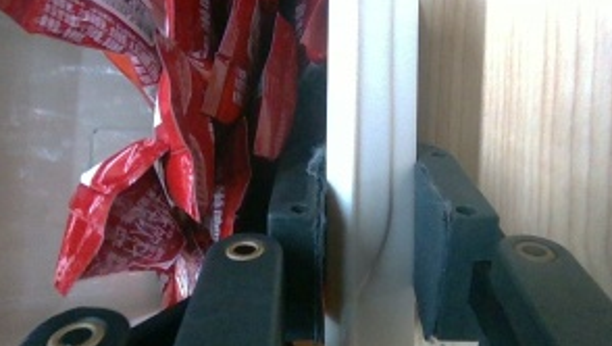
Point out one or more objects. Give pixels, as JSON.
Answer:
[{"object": "red packets", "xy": [161, 105]}]

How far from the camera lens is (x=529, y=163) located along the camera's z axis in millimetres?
115

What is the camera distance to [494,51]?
123 millimetres

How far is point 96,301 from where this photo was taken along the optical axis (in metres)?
0.17

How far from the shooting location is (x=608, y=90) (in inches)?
3.89

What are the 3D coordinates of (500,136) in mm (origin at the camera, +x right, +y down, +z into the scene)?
(54, -10, 122)

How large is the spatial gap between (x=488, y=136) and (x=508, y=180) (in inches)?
0.54

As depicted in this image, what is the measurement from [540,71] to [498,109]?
0.048 feet

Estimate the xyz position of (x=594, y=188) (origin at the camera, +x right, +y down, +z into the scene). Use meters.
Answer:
(0.067, 0.004, 0.102)

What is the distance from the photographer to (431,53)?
142mm

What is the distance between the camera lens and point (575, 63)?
105 mm

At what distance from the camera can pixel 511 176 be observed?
0.392 ft

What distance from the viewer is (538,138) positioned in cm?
11.3
